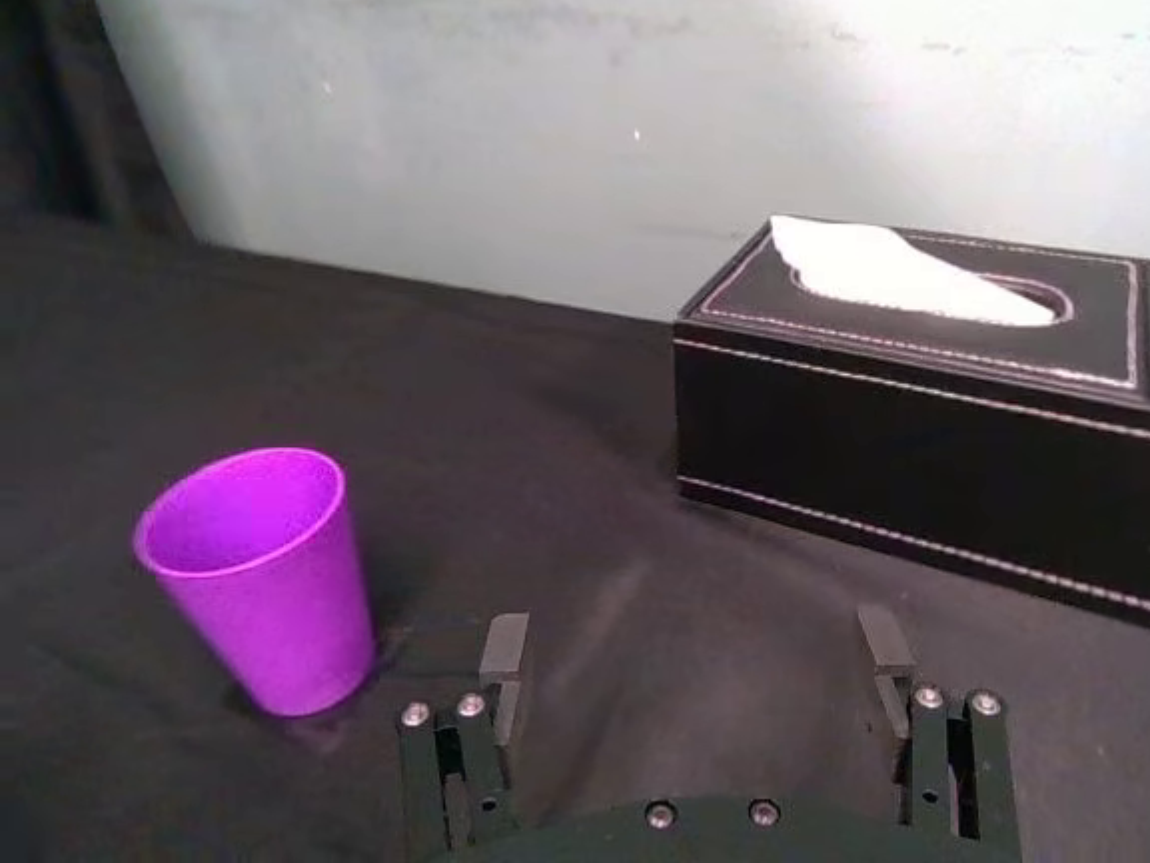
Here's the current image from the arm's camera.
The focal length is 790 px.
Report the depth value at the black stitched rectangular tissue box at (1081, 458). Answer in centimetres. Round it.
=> around 27 cm
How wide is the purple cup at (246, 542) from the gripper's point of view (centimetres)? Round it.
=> around 6 cm
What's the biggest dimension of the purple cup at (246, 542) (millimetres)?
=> around 94 mm
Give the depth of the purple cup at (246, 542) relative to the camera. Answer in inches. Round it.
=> around 12 in
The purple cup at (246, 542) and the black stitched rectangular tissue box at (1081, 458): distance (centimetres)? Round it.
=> around 30 cm
